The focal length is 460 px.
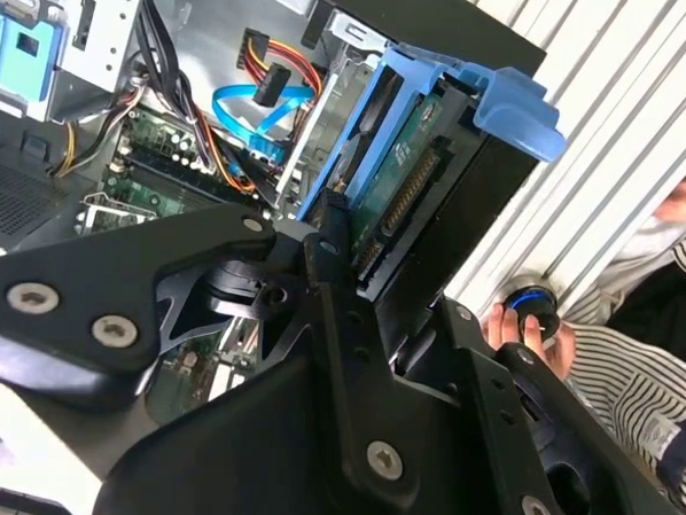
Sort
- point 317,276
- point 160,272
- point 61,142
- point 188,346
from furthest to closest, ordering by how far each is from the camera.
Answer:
point 188,346, point 61,142, point 317,276, point 160,272

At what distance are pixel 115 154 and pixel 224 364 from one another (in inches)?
10.11

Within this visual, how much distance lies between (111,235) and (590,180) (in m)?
0.508

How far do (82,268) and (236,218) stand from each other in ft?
0.133

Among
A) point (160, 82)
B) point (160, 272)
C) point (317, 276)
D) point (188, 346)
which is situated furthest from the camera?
point (188, 346)

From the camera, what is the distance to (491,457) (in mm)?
73

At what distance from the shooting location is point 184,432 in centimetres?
6.0

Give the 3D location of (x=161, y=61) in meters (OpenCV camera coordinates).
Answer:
(-0.124, -0.134, 0.309)

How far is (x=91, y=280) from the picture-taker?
2.84 inches

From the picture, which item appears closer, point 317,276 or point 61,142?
point 317,276

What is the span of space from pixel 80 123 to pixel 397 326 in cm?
42.4

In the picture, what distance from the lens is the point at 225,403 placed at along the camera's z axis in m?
0.068

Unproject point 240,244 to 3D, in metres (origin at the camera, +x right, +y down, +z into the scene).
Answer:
(-0.023, -0.003, 0.101)

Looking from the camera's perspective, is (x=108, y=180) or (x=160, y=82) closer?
(x=160, y=82)

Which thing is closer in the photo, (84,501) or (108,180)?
(84,501)

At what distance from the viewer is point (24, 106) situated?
0.889 feet

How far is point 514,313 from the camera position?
20.24 inches

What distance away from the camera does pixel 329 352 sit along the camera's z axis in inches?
3.11

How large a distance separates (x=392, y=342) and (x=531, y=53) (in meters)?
0.214

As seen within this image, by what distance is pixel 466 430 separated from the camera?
84 mm

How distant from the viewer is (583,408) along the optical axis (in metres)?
0.106

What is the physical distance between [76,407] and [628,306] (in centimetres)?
90.0

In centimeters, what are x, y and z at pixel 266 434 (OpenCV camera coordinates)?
(-1.1, 2.6, 6.6)
